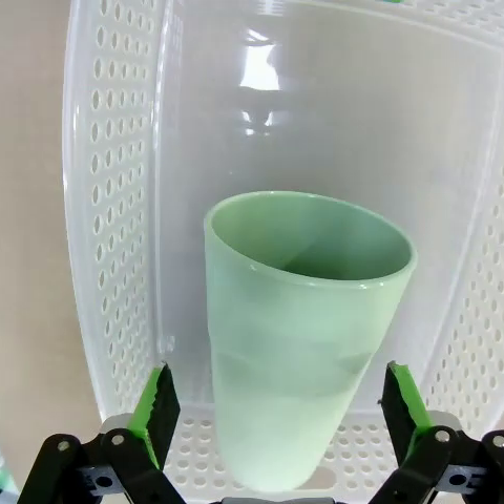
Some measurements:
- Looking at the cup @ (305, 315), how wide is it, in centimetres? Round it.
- Maybe 7 cm.
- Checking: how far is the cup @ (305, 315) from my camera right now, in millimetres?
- 127 mm or so.
